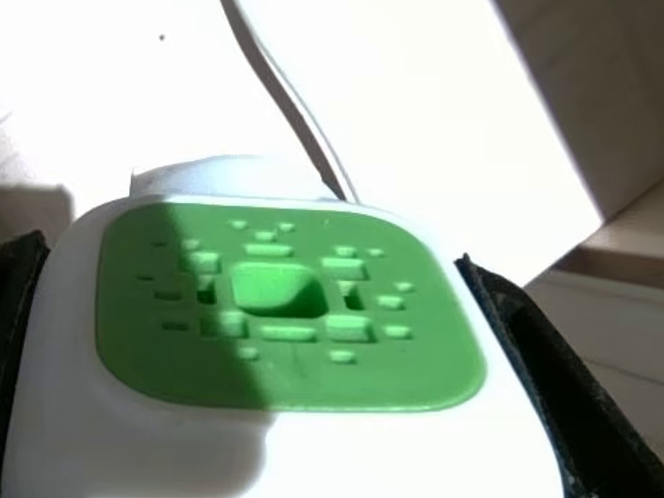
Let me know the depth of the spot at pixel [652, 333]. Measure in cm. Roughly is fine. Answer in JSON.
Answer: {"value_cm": 34}
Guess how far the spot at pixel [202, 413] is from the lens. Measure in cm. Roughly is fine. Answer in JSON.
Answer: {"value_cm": 7}
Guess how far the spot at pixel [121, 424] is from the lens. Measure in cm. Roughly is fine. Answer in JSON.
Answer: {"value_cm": 7}
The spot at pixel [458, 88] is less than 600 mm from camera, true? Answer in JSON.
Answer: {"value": true}
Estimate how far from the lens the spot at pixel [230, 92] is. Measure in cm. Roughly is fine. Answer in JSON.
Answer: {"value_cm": 34}
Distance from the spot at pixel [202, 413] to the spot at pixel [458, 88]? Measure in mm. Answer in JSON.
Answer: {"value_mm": 318}
